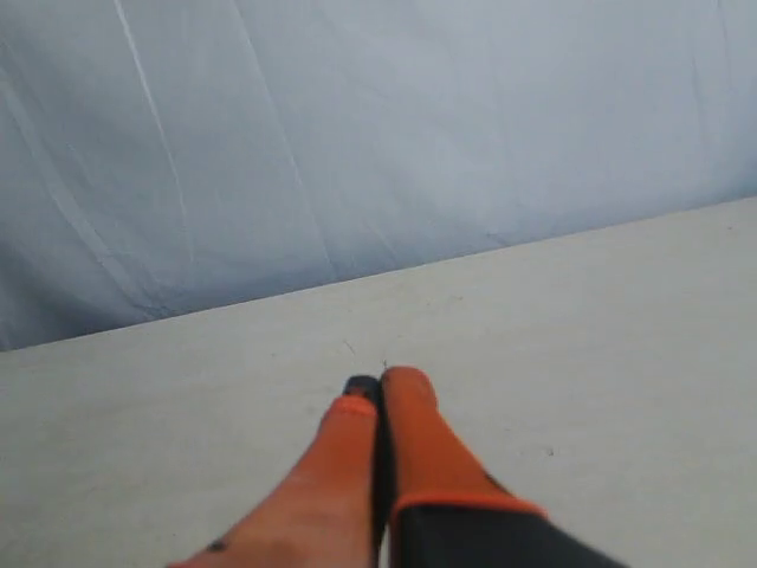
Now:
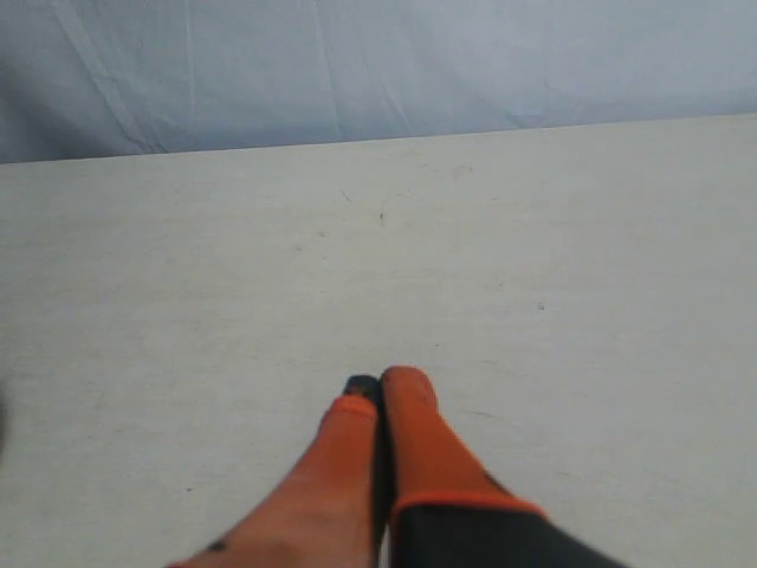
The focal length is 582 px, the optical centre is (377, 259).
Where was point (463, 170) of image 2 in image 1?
[454, 302]
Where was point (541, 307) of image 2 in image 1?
[549, 451]
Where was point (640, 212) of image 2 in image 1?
[626, 330]
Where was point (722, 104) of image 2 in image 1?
[683, 198]
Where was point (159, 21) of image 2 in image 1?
[154, 201]
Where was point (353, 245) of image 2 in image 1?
hidden
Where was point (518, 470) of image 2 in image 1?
out of view
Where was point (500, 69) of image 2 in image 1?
[472, 196]
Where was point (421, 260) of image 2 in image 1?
hidden
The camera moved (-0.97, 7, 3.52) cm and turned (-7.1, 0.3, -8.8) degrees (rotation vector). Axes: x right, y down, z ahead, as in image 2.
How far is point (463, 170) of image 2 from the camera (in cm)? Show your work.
Same point in image 1: (454, 302)
Lens distortion: small
Corrected for the turn = (454, 302) rotated by (7.1, -0.3, 8.8) degrees = (449, 241)
Parallax in y = 241 − 170 = 71 px
Pixels from centre = 241 − 259 = -18 px
Depth = (focal length × move down − pixels from centre × move ahead) ÷ parallax = (582 × 7 − (-18) × 3.52) ÷ 71 = (4074 − (-63.36)) ÷ 71 = 4137.36 ÷ 71 = 58.3 cm
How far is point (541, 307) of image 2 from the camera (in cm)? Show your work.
Same point in image 1: (549, 451)
Lens distortion: small
Corrected for the turn = (549, 451) rotated by (7.1, -0.3, 8.8) degrees = (515, 396)
Parallax in y = 396 − 307 = 89 px
Pixels from centre = 396 − 259 = 137 px
Depth = (focal length × move down − pixels from centre × move ahead) ÷ parallax = (582 × 7 − 137 × 3.52) ÷ 89 = (4074 − 482.24) ÷ 89 = 3591.76 ÷ 89 = 40.4 cm
